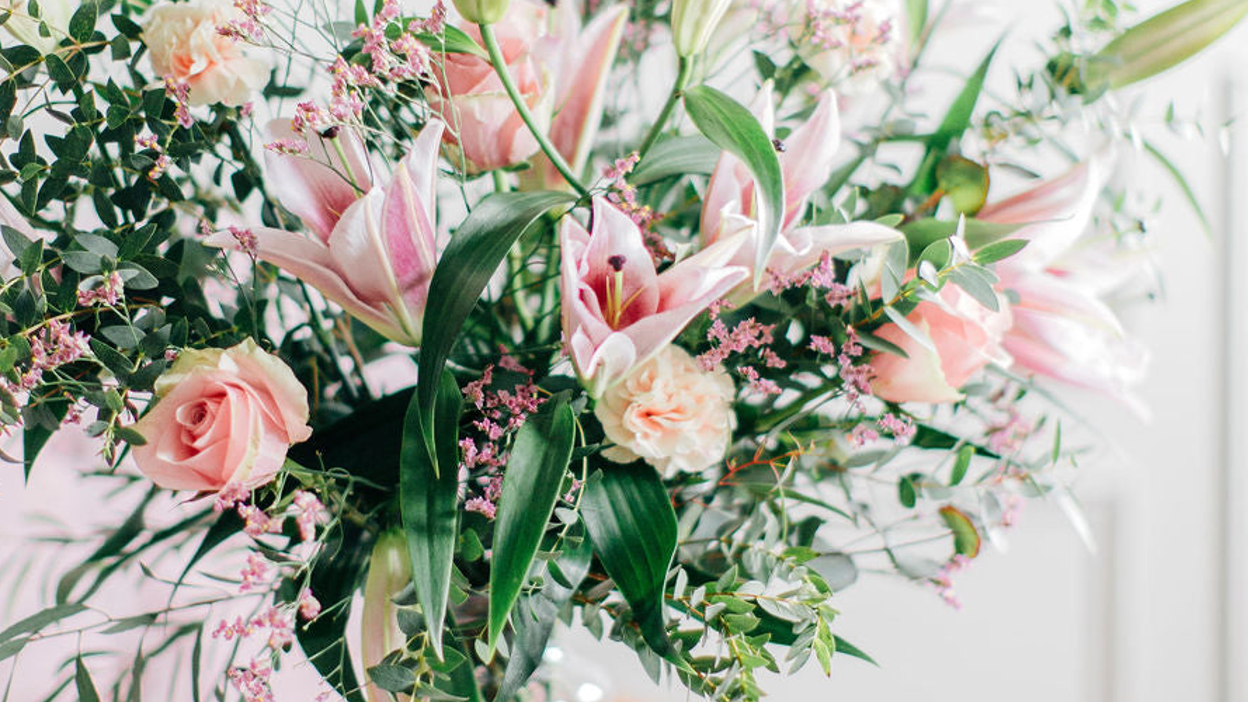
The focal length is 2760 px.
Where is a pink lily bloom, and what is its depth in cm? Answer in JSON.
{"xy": [1066, 288], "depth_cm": 133.9}
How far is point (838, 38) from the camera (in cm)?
136.6
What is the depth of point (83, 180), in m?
1.261
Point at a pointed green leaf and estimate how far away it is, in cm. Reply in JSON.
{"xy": [431, 501], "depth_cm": 123.2}
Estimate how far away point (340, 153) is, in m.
1.242
